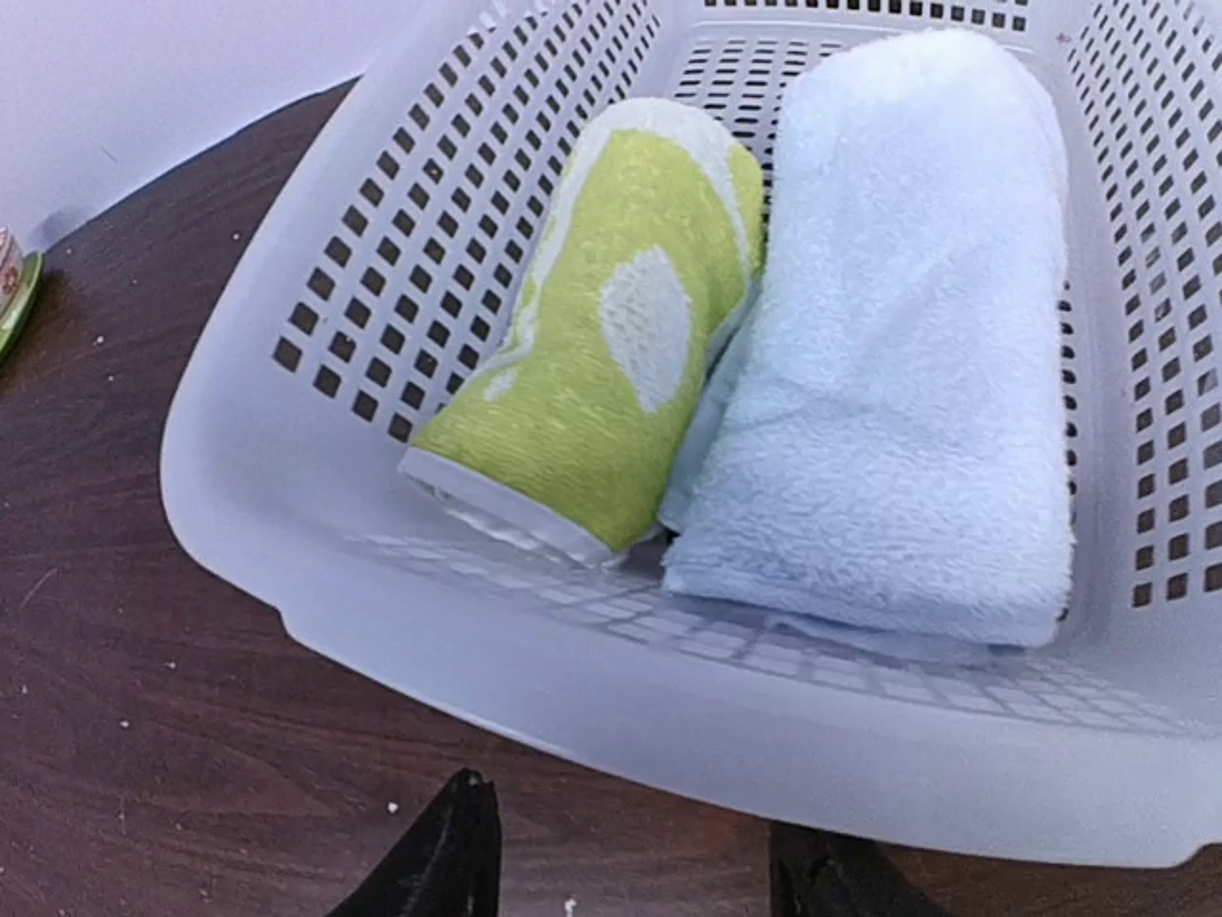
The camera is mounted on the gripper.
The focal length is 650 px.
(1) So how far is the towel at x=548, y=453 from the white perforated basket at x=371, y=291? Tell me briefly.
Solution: About 0.069 meters apart.
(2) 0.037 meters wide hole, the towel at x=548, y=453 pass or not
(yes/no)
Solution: No
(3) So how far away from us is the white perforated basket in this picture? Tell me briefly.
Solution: Somewhere near 0.160 meters.
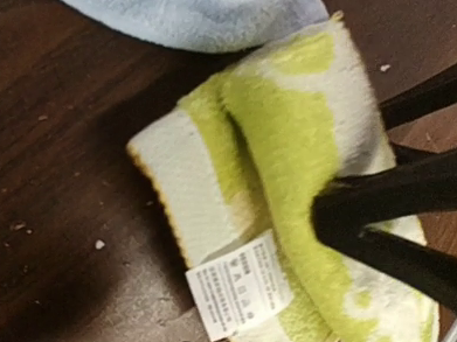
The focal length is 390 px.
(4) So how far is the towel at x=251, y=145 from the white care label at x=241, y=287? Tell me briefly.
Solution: About 0.047 meters apart.
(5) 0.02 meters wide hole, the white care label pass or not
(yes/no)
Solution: No
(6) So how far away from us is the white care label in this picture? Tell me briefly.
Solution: Somewhere near 0.124 meters.
